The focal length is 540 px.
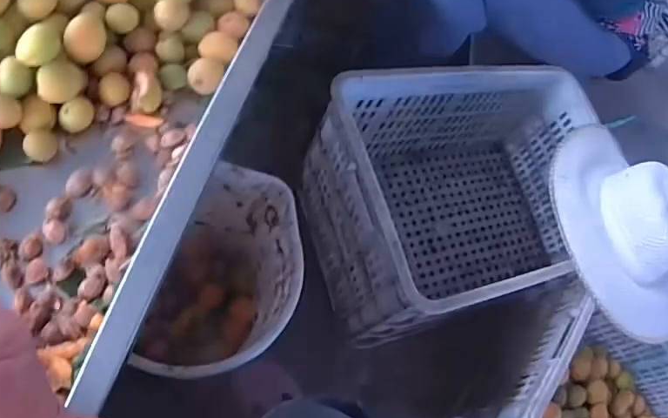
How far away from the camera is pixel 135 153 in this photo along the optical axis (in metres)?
0.476

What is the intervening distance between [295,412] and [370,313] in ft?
1.303

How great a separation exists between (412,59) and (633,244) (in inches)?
19.66

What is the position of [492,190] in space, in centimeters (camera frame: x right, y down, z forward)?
(34.7, -4.3, 112.9)

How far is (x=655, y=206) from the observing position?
75.4cm

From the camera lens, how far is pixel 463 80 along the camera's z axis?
2.913 ft

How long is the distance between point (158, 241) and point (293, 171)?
0.600 metres

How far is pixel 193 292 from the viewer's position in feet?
2.513

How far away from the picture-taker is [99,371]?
343 mm

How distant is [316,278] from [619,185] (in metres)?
0.558

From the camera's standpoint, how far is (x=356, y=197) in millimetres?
773

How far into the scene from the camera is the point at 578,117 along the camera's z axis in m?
0.977

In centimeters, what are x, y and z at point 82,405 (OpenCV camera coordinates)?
(-17.4, 13.9, 33.0)

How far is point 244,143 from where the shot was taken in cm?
106.7

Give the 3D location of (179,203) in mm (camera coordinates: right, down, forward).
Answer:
(-123, -5, 415)

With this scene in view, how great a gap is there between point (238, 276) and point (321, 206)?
198 millimetres

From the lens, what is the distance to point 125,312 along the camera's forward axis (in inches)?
14.60
